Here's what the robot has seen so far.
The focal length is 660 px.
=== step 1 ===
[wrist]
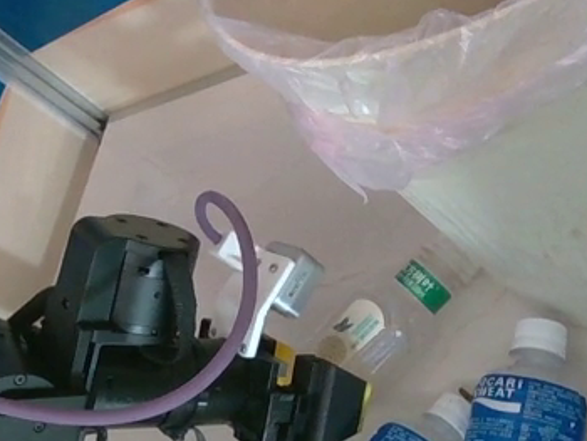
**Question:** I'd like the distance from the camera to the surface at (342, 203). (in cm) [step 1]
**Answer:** 61.2

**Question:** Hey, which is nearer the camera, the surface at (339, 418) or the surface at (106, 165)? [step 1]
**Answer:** surface at (339, 418)

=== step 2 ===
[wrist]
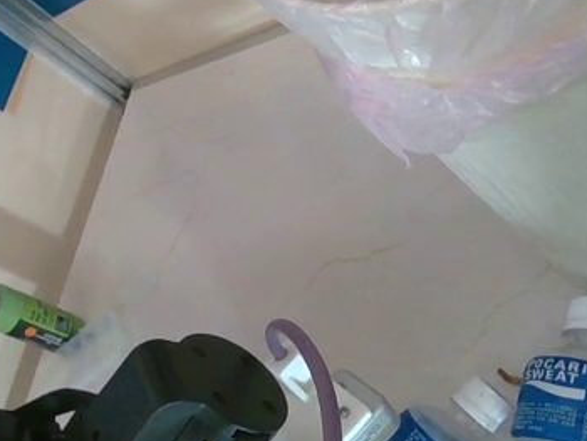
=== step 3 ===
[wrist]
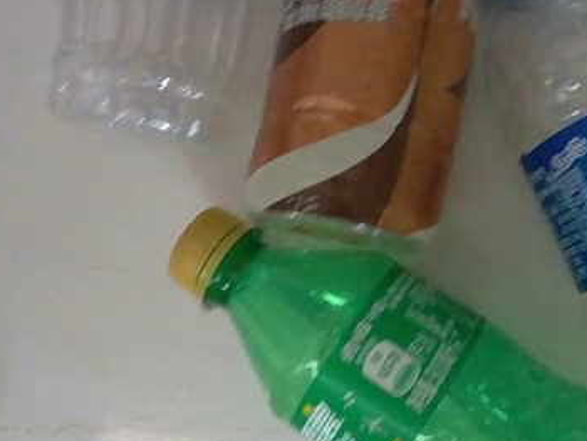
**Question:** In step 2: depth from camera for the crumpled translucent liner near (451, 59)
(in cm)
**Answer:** 20.9

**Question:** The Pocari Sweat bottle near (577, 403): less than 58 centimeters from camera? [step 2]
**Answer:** yes

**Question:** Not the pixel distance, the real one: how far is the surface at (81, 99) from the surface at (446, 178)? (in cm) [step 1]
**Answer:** 80.6

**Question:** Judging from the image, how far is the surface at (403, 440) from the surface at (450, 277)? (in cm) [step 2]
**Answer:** 14.7

